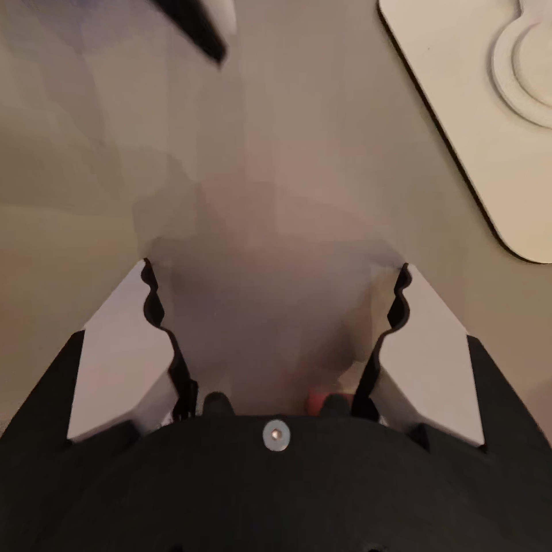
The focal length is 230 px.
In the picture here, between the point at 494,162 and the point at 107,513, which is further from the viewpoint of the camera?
the point at 494,162

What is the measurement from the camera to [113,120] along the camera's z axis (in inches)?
6.00

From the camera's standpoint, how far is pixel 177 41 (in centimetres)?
16.0

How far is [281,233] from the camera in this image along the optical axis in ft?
0.474

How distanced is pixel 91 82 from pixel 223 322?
7.22 inches

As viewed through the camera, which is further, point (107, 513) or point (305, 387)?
point (305, 387)

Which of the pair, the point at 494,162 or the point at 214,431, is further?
the point at 494,162

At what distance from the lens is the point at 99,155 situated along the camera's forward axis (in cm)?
14.9

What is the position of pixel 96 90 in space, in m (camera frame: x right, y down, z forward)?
(-0.120, -0.124, 0.155)

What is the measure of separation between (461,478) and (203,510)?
5.0 centimetres

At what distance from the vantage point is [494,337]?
0.138 m

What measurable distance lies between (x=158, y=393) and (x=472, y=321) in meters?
0.168

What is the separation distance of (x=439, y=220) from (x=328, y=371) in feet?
0.383

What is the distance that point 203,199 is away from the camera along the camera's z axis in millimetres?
147

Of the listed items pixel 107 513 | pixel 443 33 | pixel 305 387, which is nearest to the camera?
pixel 107 513

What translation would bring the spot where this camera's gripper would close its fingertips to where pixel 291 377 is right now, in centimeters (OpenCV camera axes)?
(0.9, 7.4, -1.9)

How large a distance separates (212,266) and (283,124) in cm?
10.5

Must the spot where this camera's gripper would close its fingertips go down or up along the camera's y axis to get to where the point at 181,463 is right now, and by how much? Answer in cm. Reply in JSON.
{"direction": "down", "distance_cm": 5.2}

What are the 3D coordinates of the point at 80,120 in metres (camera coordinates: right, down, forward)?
(-0.128, -0.102, 0.152)

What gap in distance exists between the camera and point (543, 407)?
0.133 meters

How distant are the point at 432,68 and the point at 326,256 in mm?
146

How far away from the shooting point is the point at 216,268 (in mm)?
141

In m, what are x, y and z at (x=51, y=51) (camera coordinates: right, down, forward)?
(-0.153, -0.153, 0.158)

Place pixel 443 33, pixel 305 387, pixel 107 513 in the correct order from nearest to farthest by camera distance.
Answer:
pixel 107 513
pixel 305 387
pixel 443 33

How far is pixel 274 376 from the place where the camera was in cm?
13.4

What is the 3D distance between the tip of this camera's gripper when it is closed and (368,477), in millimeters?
122

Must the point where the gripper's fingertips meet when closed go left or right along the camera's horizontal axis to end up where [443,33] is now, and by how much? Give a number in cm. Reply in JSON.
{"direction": "right", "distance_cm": 11.4}
